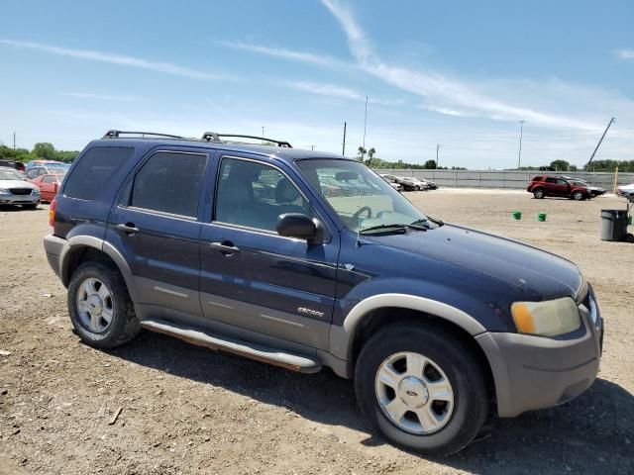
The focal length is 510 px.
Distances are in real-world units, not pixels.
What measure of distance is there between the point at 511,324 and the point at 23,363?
3.87 metres

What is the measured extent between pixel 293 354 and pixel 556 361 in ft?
5.39

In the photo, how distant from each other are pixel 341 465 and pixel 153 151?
9.78 ft

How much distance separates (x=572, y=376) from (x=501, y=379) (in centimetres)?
42

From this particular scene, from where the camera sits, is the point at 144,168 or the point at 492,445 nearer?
the point at 492,445

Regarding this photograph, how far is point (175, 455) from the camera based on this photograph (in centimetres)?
305

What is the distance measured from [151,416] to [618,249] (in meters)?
11.3

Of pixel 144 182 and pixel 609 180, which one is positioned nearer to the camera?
pixel 144 182

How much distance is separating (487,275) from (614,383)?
2.07 metres

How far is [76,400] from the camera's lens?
3672mm

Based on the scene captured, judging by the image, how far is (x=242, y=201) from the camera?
387cm

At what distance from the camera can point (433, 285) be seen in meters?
2.99

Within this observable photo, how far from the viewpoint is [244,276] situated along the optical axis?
12.0 feet

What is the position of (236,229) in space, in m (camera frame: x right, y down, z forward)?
(-0.60, -0.06, 3.76)

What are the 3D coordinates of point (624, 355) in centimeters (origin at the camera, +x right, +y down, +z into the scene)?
(285, 110, 470)

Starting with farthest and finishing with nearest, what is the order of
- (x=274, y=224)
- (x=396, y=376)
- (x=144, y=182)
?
(x=144, y=182) > (x=274, y=224) > (x=396, y=376)

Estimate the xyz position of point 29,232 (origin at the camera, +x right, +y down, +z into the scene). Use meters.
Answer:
(-7.04, -0.13, 12.42)

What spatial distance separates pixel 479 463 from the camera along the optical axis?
9.91 feet

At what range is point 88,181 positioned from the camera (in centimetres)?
474

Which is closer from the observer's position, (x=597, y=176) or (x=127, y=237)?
(x=127, y=237)

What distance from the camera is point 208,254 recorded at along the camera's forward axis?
382cm

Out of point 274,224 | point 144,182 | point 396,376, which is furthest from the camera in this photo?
point 144,182

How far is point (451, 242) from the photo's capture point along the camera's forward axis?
3.53m
